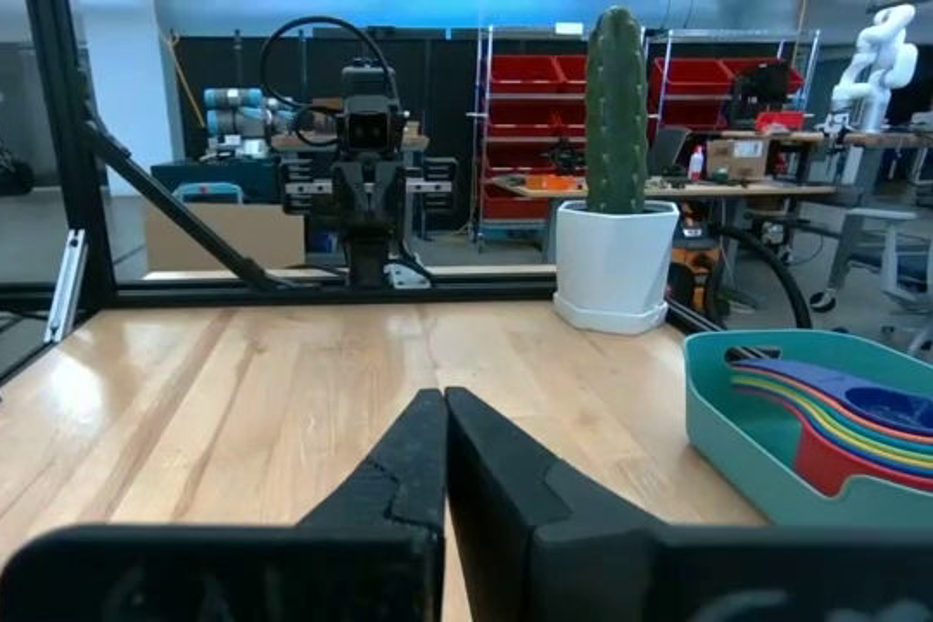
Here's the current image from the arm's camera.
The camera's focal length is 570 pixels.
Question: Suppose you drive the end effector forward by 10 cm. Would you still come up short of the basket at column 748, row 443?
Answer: yes

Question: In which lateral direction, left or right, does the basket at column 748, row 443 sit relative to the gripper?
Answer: right

